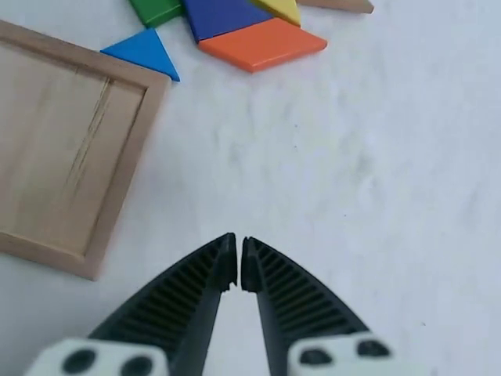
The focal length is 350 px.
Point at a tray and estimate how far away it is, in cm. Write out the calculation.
Location: (126, 180)
Edges: (18, 256), (86, 48)
Size in pixels = √((86 − 18)² + (256 − 48)²) = 219 px
Physical size ≈ 12.2 cm
Distance from the camera = focal length × physical size ÷ size in pixels = 350 × 12.2 ÷ 219 = 19.5 cm
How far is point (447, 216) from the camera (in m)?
0.203
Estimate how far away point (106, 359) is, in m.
0.071
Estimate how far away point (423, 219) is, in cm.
20.2
